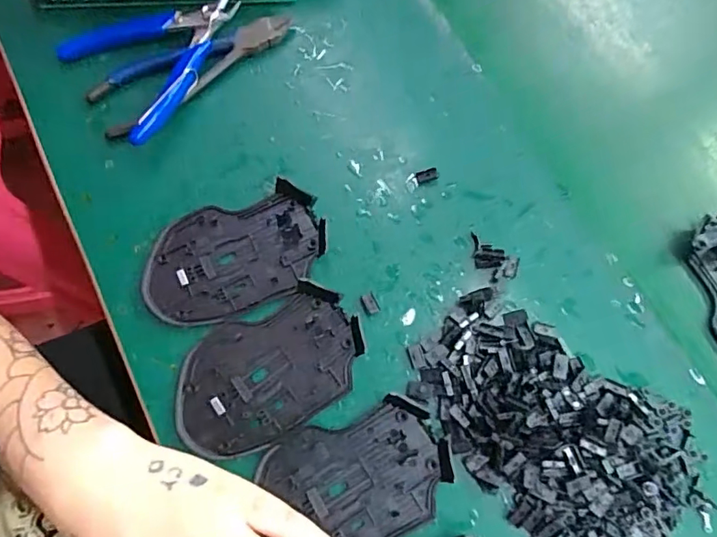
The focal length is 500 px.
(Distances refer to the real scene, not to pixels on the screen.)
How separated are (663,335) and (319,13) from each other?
32.7 cm

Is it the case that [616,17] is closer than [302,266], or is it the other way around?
[302,266]

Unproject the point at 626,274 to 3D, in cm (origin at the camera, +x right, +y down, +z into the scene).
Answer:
(17.0, 0.4, 31.8)

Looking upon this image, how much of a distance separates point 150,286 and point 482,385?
8.23 inches

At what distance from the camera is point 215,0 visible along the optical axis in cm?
35.7

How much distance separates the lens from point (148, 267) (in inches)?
12.36

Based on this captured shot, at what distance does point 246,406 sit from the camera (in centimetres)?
29.1

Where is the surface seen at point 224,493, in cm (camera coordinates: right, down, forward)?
(-6.9, 11.6, 25.6)

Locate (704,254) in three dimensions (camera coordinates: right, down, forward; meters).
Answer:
(0.224, -0.009, 0.323)

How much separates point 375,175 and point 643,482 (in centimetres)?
23.8

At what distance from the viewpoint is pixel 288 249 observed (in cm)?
31.7

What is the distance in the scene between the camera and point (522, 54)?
373 mm

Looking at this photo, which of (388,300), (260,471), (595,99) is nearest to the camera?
(260,471)

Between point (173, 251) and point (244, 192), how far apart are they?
0.198 feet

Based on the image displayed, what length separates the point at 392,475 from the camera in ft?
0.92

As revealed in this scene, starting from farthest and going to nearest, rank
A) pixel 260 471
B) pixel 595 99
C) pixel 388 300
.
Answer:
pixel 595 99 > pixel 388 300 > pixel 260 471

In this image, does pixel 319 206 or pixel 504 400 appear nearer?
pixel 504 400

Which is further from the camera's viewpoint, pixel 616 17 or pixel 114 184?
pixel 616 17

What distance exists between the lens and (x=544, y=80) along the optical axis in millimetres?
358

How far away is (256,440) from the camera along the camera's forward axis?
0.931 ft

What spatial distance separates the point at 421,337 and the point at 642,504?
0.15 metres

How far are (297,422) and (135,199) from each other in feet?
0.60

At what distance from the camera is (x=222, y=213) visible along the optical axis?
1.064 ft
